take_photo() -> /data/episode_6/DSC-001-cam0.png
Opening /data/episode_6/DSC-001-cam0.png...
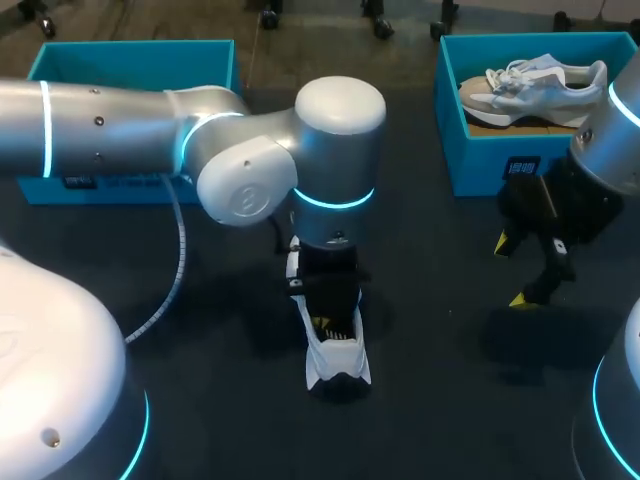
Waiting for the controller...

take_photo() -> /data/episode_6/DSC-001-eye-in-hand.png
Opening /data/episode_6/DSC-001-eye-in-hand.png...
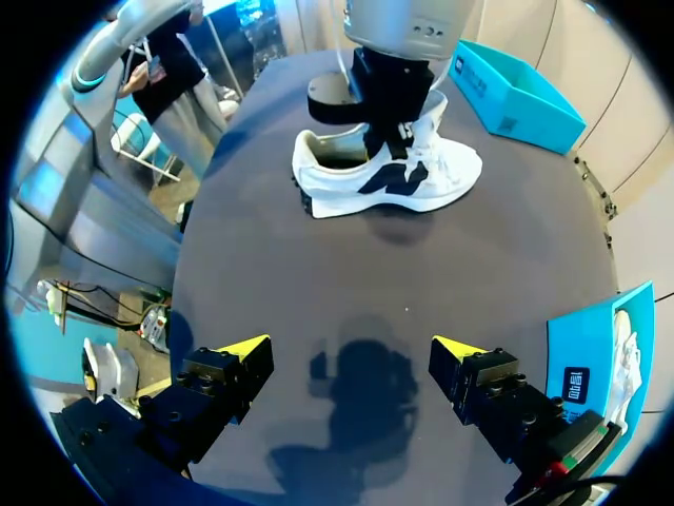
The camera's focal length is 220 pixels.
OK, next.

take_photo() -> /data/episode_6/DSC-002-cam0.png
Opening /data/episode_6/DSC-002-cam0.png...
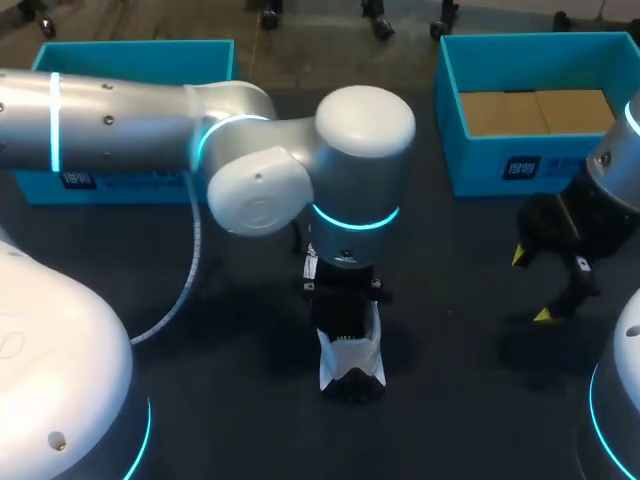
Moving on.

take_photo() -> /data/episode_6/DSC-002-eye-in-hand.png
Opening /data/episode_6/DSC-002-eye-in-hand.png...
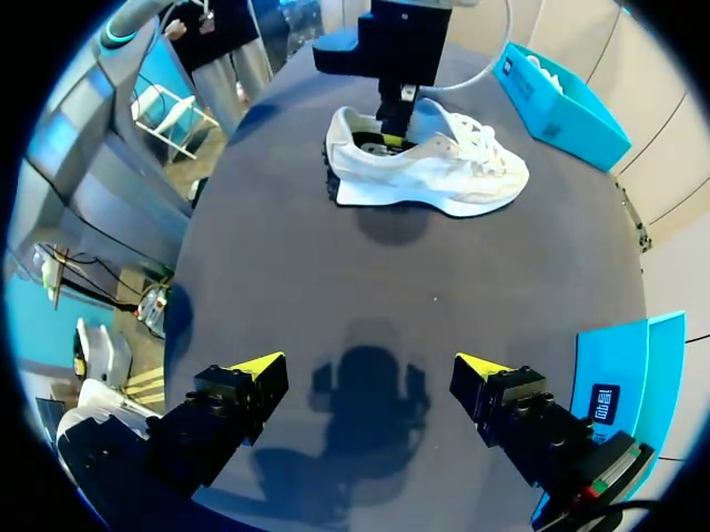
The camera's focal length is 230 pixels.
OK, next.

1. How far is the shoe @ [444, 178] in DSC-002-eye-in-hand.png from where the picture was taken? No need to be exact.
roughly 25 cm
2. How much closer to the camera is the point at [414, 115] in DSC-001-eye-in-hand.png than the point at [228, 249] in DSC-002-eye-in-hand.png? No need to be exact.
11 cm
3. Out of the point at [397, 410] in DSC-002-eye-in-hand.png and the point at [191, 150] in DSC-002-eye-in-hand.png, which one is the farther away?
the point at [191, 150] in DSC-002-eye-in-hand.png
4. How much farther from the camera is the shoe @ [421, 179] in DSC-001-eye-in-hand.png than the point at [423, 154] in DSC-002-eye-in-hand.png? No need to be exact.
6 cm
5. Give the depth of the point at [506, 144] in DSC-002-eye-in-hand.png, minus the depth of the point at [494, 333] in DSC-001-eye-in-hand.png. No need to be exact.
9 cm
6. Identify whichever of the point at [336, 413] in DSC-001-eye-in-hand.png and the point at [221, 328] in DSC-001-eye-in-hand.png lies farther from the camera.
the point at [221, 328] in DSC-001-eye-in-hand.png
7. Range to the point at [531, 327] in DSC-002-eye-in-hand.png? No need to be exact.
roughly 25 cm
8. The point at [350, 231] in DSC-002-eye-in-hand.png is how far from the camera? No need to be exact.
roughly 30 cm
